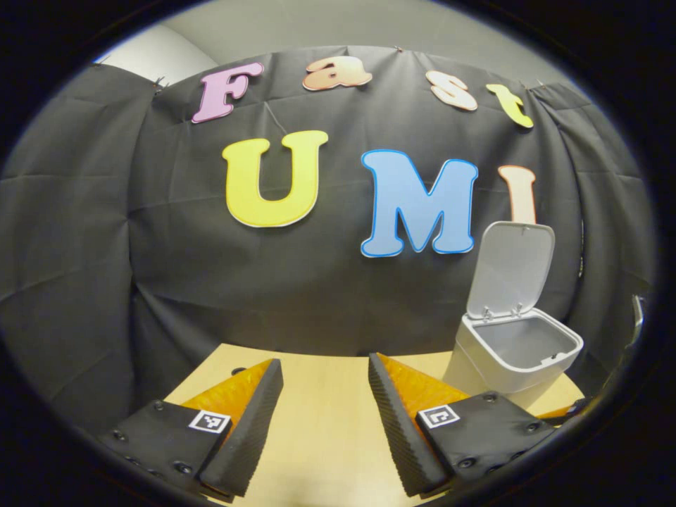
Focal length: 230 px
Prompt: Is the camera closer to the spot at pixel x=503, y=335 than to the spot at pixel x=398, y=171? Reply YES or NO.
Response: YES.

Prompt: Along the viewing direction, how far away is the spot at pixel x=415, y=421 (inches)? Digits only.
Response: 2.7

Prompt: I want to know how far the spot at pixel x=303, y=179 is from the camera. Use inches. Digits only.
Response: 23.7

Prompt: How far from the camera would you say the spot at pixel x=198, y=343 is (inches)? Digits only.
Response: 27.5

